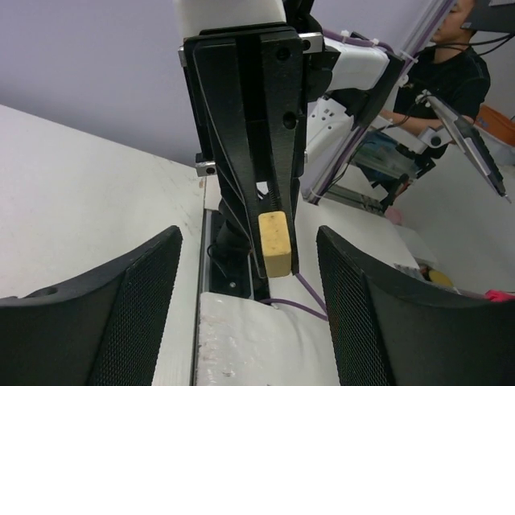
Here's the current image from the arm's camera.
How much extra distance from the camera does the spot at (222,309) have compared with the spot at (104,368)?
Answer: About 39.1 centimetres.
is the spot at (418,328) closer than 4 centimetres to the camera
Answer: No
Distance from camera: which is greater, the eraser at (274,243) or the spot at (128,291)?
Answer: The eraser at (274,243) is further.
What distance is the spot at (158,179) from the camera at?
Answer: Approximately 65.8 centimetres.
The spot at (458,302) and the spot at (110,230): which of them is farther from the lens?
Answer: the spot at (110,230)
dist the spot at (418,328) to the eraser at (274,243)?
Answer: About 9.3 centimetres, straight-line.
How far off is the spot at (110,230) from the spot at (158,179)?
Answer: I'd say 17.9 centimetres.
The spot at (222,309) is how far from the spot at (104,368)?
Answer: Around 41.1 centimetres, point to point.
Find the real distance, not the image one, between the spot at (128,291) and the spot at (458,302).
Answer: Roughly 8.7 centimetres.
